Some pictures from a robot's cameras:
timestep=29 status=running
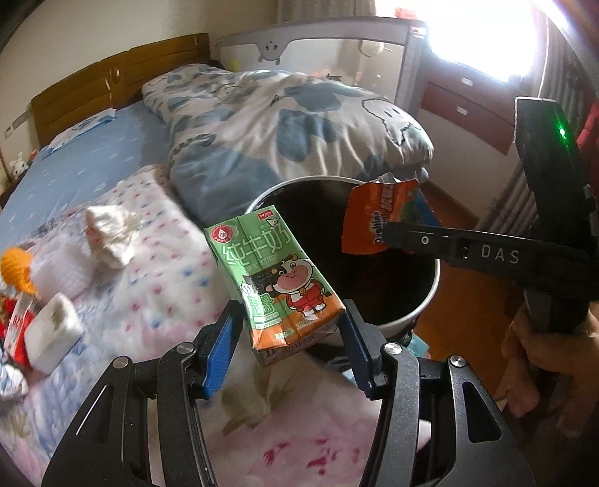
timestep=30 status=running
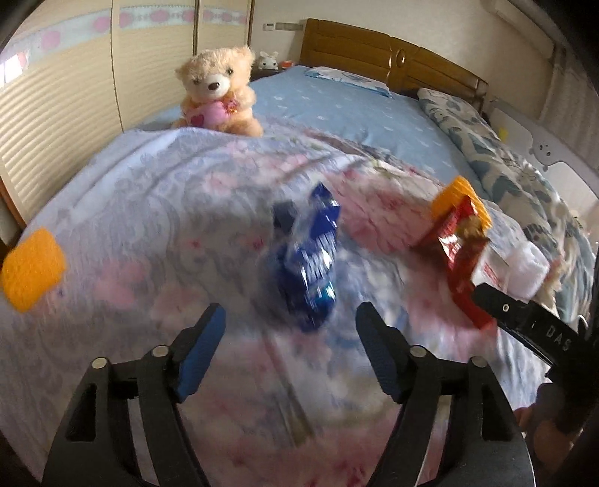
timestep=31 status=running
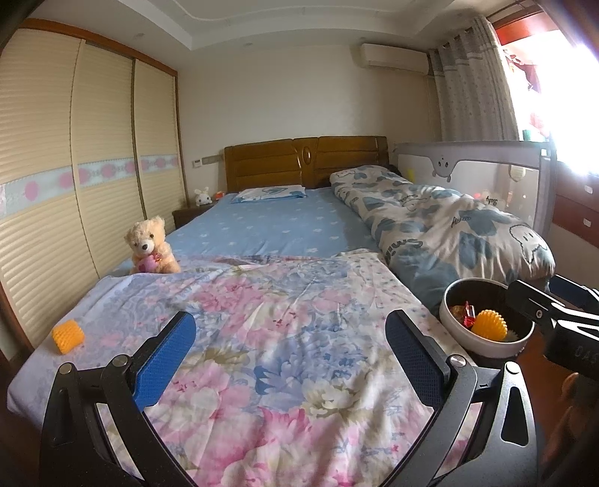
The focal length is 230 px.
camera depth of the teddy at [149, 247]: 60.4 centimeters
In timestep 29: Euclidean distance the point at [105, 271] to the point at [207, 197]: 16.6 centimeters
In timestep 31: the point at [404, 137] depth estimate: 216.4 centimeters
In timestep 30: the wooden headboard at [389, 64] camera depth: 141.2 centimeters
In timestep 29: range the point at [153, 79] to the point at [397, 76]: 183.8 centimeters
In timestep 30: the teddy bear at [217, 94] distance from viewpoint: 31.6 centimeters
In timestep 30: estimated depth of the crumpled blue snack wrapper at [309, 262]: 13.1 centimeters
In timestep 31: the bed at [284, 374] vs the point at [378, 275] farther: the point at [378, 275]
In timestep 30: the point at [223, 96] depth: 32.6 centimeters
